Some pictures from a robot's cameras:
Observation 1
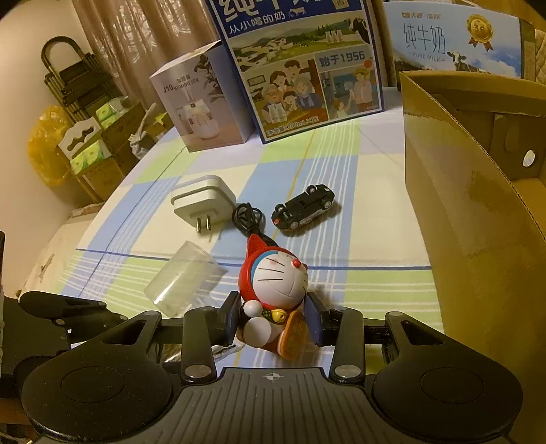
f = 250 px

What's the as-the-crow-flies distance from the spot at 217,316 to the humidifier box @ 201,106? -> 39.1 centimeters.
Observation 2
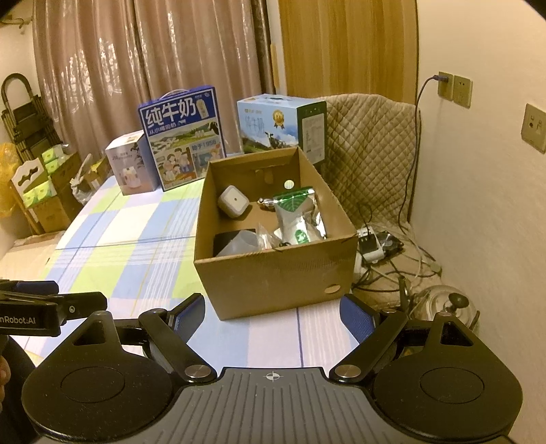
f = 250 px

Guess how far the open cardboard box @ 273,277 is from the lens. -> 33.3 centimeters.
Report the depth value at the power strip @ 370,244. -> 81.6 centimeters.
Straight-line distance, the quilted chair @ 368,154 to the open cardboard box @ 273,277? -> 70.4 centimeters.
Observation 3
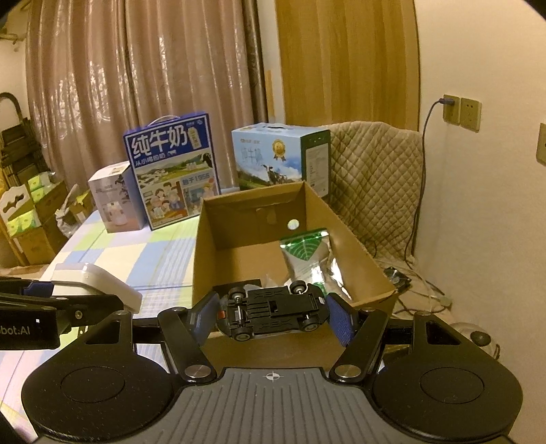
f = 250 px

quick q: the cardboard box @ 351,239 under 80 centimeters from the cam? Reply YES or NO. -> YES.
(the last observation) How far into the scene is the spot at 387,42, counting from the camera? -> 59.9 centimeters.
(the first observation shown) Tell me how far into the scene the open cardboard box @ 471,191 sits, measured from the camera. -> 9.0 centimeters.
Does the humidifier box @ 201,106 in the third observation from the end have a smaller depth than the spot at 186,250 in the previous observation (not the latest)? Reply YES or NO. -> YES.
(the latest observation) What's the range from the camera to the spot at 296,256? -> 39.4 centimeters.
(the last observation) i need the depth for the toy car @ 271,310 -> 12.6 centimeters.
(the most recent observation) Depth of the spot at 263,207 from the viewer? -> 51.8 centimeters.
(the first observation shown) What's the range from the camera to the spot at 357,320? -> 8.6 centimeters.
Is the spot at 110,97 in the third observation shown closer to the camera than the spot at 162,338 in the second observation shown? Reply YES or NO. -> NO.
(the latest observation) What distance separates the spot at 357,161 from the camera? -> 76.7 centimeters.
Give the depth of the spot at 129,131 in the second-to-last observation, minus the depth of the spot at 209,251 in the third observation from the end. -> 128.1 centimeters.
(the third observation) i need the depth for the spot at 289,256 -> 40.2 centimeters.
